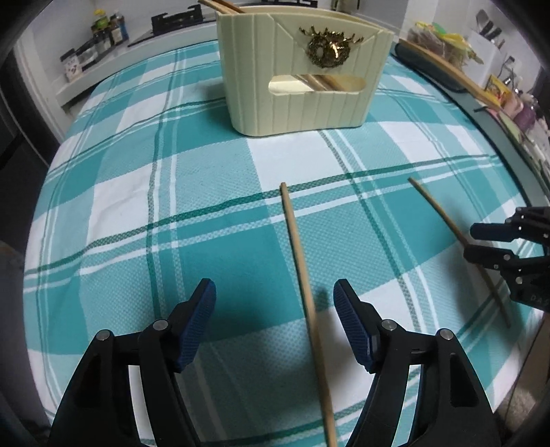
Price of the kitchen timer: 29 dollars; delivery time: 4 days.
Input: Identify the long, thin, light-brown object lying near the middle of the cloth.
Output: It looks like a thin wooden stick.
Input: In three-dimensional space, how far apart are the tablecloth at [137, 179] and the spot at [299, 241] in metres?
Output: 0.17 meters
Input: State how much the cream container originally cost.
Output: Can't tell from the photo.
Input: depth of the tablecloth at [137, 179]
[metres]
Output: 0.18 meters
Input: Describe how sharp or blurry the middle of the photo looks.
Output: Fairly sharp and in focus.
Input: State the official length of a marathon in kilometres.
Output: About 42.195 kilometres.
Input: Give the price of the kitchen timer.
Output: 29 dollars.
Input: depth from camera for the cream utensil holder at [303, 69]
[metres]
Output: 0.14 meters
